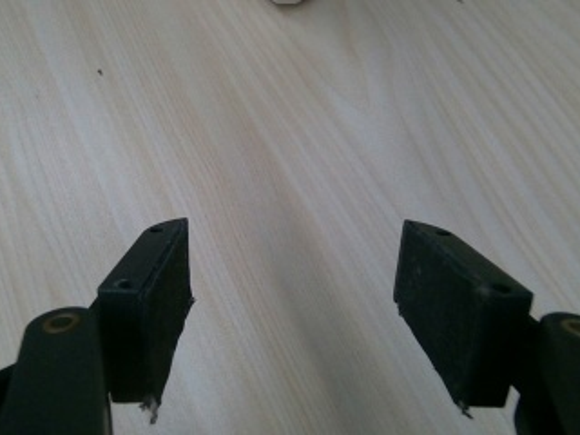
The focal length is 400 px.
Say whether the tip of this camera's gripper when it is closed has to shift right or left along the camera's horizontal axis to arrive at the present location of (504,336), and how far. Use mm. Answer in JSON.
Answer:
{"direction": "right", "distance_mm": 39}

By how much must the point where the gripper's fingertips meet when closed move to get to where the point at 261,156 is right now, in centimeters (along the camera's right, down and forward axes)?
(-1.3, -3.6, 7.7)

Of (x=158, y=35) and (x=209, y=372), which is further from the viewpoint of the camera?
(x=158, y=35)

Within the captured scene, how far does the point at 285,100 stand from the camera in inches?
7.69

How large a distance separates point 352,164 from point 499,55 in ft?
0.306

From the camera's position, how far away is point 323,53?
0.658 ft

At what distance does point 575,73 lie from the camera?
0.670 feet

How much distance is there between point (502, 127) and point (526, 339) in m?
0.153

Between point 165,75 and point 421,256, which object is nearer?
point 421,256

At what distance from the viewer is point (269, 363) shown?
0.568 feet

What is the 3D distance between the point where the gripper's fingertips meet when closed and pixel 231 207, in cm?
7.8

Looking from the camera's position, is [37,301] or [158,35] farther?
[158,35]

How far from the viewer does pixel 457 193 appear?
0.627 feet

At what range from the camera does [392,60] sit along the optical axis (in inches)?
7.94

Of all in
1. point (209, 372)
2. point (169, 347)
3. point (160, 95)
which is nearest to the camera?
point (169, 347)

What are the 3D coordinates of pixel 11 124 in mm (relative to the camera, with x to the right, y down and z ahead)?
(-140, -47, 186)

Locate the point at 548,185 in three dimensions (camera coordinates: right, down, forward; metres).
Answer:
(0.119, -0.015, 0.193)

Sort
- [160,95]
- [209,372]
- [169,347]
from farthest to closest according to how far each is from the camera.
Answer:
[160,95]
[209,372]
[169,347]

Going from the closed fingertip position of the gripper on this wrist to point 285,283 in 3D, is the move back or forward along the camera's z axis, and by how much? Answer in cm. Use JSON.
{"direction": "forward", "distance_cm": 6.7}

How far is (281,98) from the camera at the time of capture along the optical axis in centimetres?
19.5

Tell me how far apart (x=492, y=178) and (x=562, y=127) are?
0.142 feet

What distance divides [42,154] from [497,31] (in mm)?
236

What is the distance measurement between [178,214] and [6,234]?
0.084 m

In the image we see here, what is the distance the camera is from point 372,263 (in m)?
0.183

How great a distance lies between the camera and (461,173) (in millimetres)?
193

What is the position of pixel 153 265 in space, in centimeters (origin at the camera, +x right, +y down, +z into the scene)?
(-2.7, 0.9, 7.5)

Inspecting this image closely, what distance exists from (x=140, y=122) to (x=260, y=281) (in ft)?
0.322
